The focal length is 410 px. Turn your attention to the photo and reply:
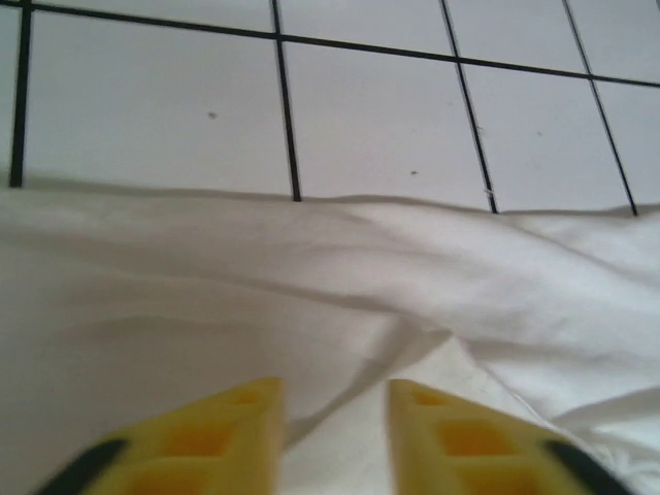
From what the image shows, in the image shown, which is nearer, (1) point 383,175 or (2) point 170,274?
(2) point 170,274

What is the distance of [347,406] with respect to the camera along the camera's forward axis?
0.147 meters

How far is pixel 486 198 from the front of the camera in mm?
201

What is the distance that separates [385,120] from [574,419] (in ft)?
0.529

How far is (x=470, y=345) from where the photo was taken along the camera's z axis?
17.5 centimetres

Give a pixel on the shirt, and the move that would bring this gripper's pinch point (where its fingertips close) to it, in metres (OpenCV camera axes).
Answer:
(207, 299), offset (-0.045, -0.016, 0.054)

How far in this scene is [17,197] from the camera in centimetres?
13.8

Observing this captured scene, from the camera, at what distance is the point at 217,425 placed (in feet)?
0.232

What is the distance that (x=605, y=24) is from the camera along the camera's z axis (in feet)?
0.900

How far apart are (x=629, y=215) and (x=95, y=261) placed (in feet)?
0.881

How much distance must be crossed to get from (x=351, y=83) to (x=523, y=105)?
4.09 inches

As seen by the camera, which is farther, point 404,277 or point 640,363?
point 640,363

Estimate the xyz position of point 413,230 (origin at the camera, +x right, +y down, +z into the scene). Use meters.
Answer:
(0.038, -0.009, 0.182)

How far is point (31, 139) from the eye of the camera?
14.4 cm

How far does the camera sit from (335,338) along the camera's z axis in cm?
15.7

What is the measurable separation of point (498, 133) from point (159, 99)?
16.7 centimetres

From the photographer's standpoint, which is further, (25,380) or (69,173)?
(69,173)

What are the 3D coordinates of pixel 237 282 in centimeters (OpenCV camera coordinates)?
(-3.4, 1.2, 15.3)
